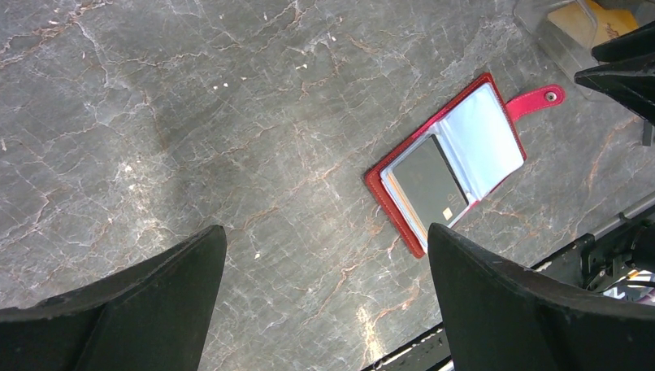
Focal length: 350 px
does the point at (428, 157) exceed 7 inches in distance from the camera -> Yes
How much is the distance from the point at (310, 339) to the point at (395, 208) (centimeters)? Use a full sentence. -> The vector from the point at (310, 339) to the point at (395, 208) has a length of 14.0 centimeters.
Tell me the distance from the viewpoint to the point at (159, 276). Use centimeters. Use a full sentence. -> From the lens, the point at (159, 276) is about 9.1 centimeters away.
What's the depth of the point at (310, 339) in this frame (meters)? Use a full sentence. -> Relative to the camera, the point at (310, 339) sits at a depth of 0.316 meters.
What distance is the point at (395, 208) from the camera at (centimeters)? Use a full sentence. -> From the lens, the point at (395, 208) is about 31.2 centimeters away.
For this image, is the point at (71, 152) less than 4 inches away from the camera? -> No
